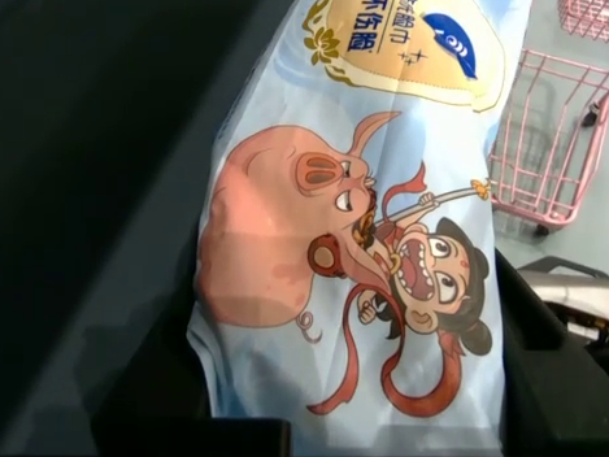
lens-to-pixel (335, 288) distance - 0.090 m
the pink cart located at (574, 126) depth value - 1.354 m
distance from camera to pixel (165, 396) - 0.084 m
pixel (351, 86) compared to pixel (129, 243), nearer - pixel (351, 86)
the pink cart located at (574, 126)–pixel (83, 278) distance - 1.547 m
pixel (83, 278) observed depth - 0.208 m
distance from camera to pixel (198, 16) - 0.287 m
